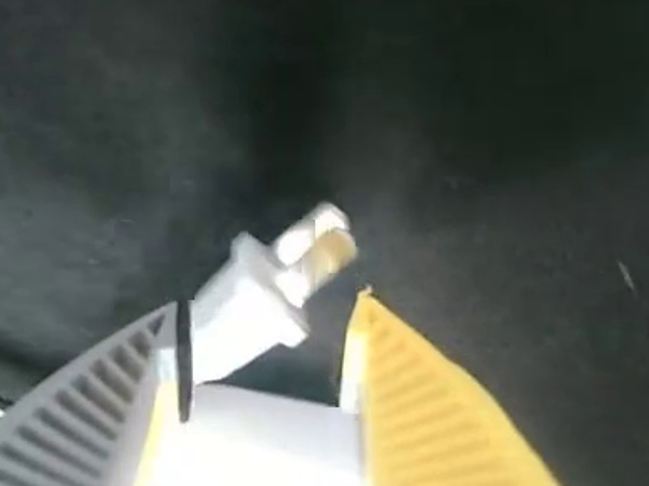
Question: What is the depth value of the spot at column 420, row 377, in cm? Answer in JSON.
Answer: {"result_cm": 11}

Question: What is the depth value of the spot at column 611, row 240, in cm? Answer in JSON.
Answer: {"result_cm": 15}

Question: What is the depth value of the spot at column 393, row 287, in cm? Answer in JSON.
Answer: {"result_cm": 15}

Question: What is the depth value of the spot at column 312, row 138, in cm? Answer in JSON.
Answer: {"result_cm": 13}

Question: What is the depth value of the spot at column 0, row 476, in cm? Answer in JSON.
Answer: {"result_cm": 9}

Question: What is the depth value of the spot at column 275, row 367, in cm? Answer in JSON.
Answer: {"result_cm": 16}

